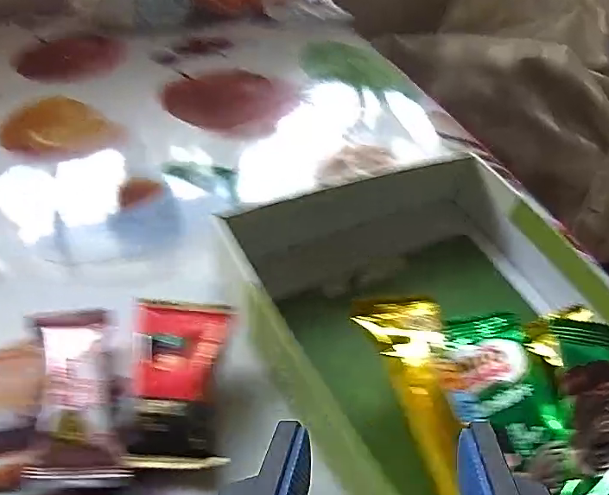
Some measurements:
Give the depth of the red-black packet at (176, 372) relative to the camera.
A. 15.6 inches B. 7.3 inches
B
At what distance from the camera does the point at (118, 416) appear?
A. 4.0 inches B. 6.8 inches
B
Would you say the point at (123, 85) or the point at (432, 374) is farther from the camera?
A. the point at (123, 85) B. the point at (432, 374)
A
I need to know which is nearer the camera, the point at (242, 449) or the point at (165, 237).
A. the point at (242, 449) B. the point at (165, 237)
A
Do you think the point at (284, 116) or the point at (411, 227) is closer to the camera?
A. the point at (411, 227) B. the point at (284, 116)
A
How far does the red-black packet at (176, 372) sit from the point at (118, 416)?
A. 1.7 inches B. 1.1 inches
B
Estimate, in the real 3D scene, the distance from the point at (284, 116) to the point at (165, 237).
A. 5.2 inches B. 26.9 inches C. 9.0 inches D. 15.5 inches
A
